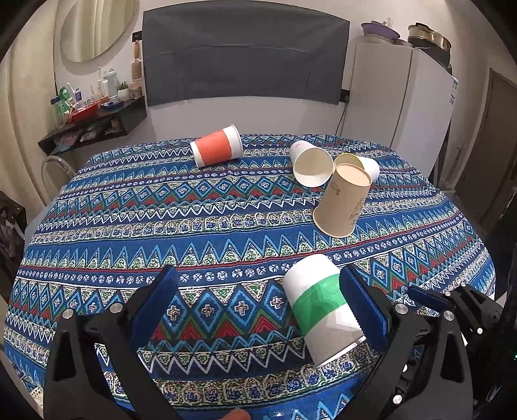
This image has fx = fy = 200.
[INFO] the orange-banded cup at (219, 146) depth from viewpoint: 352 mm.
[INFO] the orange-banded cup at (219, 146) major axis length: 93 mm.
[INFO] the white fridge distance from lens: 629 mm.
